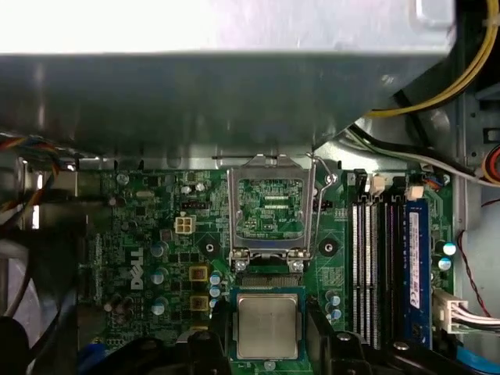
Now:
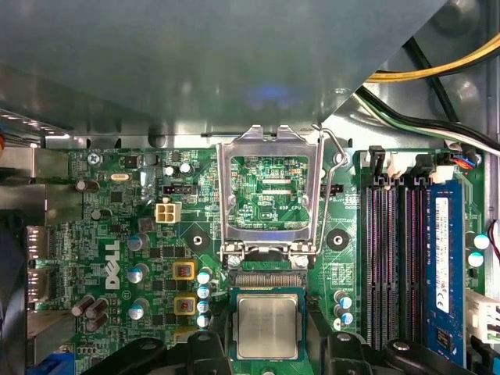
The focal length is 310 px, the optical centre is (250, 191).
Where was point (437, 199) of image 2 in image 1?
[411, 213]
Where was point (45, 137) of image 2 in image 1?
[79, 159]
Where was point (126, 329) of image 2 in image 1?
[148, 323]
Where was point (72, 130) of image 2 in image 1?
[102, 154]
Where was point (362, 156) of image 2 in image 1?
[349, 176]
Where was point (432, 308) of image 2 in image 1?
[407, 304]
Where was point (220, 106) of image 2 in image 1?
[232, 142]
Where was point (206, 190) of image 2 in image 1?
[217, 205]
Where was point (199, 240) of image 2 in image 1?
[211, 247]
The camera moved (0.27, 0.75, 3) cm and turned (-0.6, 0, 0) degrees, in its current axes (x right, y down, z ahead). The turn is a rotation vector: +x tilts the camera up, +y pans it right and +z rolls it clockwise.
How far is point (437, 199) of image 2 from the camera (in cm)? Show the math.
In image 1: (411, 213)
Lens distortion: small
With the camera's turn undone = (411, 213) rotated by (0.6, 0, 0) degrees = (411, 210)
Disparity in x = 411 - 437 = -26 px
Pixels from centre = 411 - 250 = 161 px
Depth = (focal length * move right - pixels from centre * move ahead) / disparity = (310 * 0.27 - 161 * 3) / (-26) = (83.7 - 483) / (-26) = -399.3 / (-26) = 15.4 cm
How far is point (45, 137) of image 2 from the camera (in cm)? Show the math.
In image 1: (79, 159)
Lens distortion: small
With the camera's turn undone = (79, 159) rotated by (0.6, 0, 0) degrees = (79, 156)
Disparity in x = 79 - 45 = 34 px
Pixels from centre = 79 - 250 = -171 px
Depth = (focal length * move right - pixels from centre * move ahead) / disparity = (310 * 0.27 - (-171) * 3) / 34 = (83.7 - (-513)) / 34 = 596.7 / 34 = 17.6 cm
